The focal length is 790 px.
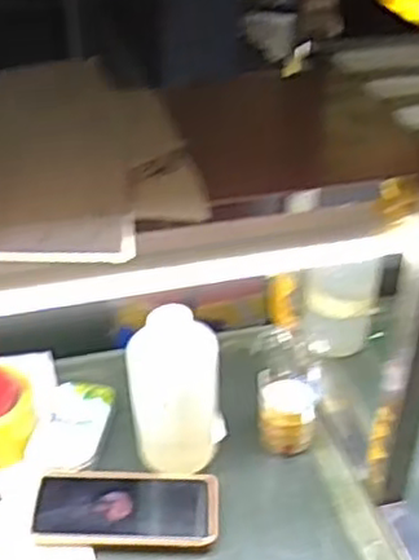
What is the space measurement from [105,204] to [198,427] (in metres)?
0.260

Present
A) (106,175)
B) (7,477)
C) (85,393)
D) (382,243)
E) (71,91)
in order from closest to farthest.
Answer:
(106,175) → (382,243) → (71,91) → (7,477) → (85,393)

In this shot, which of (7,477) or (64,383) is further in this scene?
(64,383)

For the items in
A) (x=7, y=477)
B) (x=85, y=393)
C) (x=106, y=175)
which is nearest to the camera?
(x=106, y=175)

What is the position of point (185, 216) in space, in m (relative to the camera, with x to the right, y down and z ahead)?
(-0.016, -0.040, 0.518)

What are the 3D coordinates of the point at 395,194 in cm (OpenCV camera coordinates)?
(13.9, -6.3, 60.8)

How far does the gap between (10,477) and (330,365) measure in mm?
376

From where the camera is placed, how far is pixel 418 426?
0.670m

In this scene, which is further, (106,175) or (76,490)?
(76,490)

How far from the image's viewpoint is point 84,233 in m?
0.490

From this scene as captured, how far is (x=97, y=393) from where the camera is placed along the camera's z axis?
0.801 meters

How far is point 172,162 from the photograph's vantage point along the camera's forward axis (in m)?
0.553

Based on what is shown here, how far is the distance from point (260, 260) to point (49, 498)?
0.296 meters

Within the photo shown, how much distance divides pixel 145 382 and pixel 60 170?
21.6 cm

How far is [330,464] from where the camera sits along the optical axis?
759 mm

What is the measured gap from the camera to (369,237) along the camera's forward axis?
592mm

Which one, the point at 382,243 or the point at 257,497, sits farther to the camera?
the point at 257,497

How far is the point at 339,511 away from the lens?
0.714 m

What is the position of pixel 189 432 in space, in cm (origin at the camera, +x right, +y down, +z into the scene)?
(-1.8, 13.6, 68.9)

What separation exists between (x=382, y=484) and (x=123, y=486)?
23.7cm

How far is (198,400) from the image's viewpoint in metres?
0.682

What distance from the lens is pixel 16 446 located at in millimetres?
727

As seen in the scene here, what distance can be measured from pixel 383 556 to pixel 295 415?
0.154 meters
